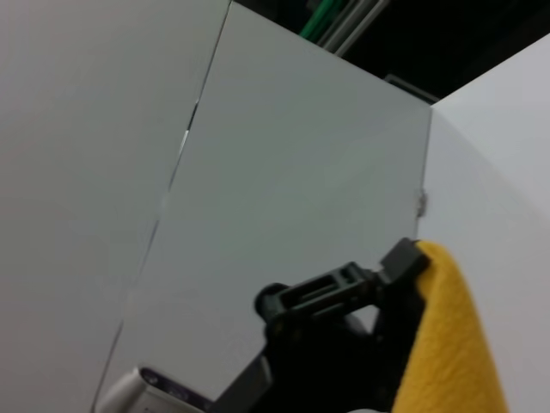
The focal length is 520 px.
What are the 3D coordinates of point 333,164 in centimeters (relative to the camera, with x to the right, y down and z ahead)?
(8.2, -6.7, 79.9)

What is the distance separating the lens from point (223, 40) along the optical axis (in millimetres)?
774

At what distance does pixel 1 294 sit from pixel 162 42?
388mm

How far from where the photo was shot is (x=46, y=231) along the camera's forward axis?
599mm

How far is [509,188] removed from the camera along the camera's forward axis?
705 mm

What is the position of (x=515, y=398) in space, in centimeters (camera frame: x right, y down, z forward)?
(25.9, 21.0, 58.0)

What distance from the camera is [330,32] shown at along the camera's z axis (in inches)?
94.26

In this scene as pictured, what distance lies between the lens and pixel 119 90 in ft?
2.239

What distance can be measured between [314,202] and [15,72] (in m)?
0.422

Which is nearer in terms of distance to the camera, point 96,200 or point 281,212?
point 96,200

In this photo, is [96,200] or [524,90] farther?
[524,90]

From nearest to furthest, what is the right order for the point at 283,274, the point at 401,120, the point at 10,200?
the point at 10,200
the point at 283,274
the point at 401,120

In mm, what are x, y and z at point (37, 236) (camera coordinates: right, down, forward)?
(-275, 32, 594)

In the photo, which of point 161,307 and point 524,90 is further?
point 524,90

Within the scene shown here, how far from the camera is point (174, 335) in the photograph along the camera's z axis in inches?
24.53

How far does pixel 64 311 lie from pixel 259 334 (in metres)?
0.233

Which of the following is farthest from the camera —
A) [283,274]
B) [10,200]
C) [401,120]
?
[401,120]

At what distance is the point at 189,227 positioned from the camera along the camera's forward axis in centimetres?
67.0

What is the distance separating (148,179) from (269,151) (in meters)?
0.182

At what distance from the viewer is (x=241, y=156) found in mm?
731

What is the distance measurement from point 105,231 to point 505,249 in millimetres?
501

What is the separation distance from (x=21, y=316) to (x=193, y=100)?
348 mm

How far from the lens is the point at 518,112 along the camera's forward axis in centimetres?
73.8
